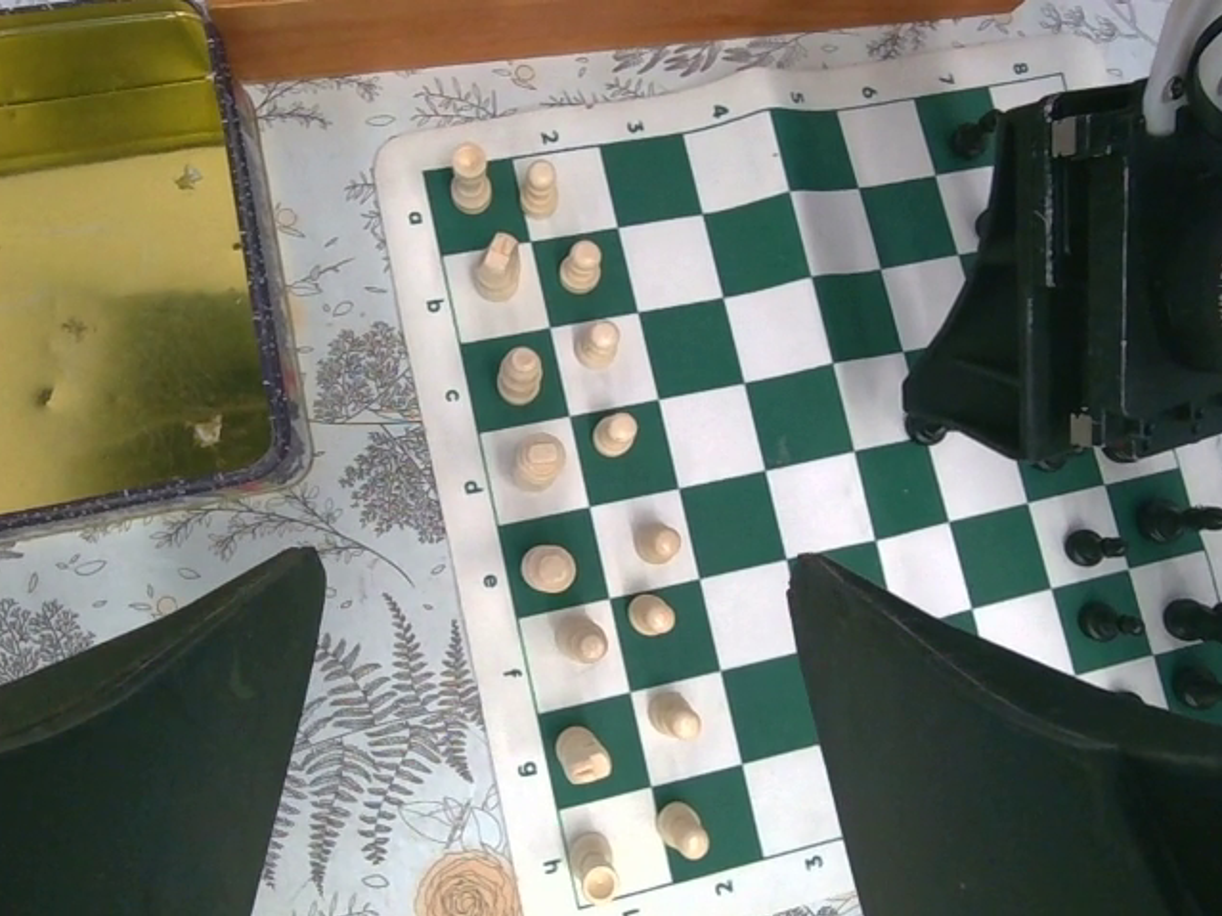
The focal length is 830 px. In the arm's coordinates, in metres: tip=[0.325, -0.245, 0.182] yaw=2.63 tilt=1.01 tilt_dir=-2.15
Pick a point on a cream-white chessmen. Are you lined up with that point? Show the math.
Cream-white chessmen: at (469, 163)
Where the gripper would land, going straight down: (513, 575)
Offset right in the picture: about -0.021 m
Offset up in the picture: about 0.153 m
Picture right, in the arm's axes = (cos(yaw), sin(yaw)) = (cos(2.63), sin(2.63)) = (-0.872, 0.490)
Picture up, in the arm's axes = (-sin(yaw), cos(yaw)) = (-0.490, -0.872)
Move = offset right * picture right + offset up * picture up = -0.021 * (-0.872, 0.490) + 0.153 * (-0.490, -0.872) = (-0.057, -0.144) m
Goal = tip + move = (0.325, -0.245) + (-0.057, -0.144) = (0.268, -0.389) m
Length of the move = sqrt((-0.057)^2 + (-0.144)^2) = 0.155 m
Lined up (within 0.02 m)? 0.155 >= 0.02, so no
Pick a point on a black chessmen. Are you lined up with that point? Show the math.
Black chessmen: at (1196, 622)
Where the gripper would land, going straight down: (513, 575)
Offset right in the picture: about 0.282 m
Offset up in the picture: about -0.017 m
Picture right, in the arm's axes = (cos(yaw), sin(yaw)) = (cos(2.63), sin(2.63)) = (-0.872, 0.490)
Picture up, in the arm's axes = (-sin(yaw), cos(yaw)) = (-0.490, -0.872)
Move = offset right * picture right + offset up * picture up = 0.282 * (-0.872, 0.490) + (-0.017) * (-0.490, -0.872) = (-0.238, 0.153) m
Goal = tip + move = (0.325, -0.245) + (-0.238, 0.153) = (0.087, -0.092) m
Length of the move = sqrt((-0.238)^2 + 0.153^2) = 0.283 m
Lined up (within 0.02 m)? 0.283 >= 0.02, so no
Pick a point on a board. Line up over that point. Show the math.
Board: at (773, 196)
Where the gripper would land, going straight down: (513, 575)
Offset right in the picture: about 0.107 m
Offset up in the picture: about 0.160 m
Picture right, in the arm's axes = (cos(yaw), sin(yaw)) = (cos(2.63), sin(2.63)) = (-0.872, 0.490)
Picture up, in the arm's axes = (-sin(yaw), cos(yaw)) = (-0.490, -0.872)
Move = offset right * picture right + offset up * picture up = 0.107 * (-0.872, 0.490) + 0.160 * (-0.490, -0.872) = (-0.172, -0.087) m
Goal = tip + move = (0.325, -0.245) + (-0.172, -0.087) = (0.153, -0.332) m
Length of the move = sqrt((-0.172)^2 + (-0.087)^2) = 0.193 m
Lined up before the move (within 0.02 m)? 0.193 >= 0.02, so no
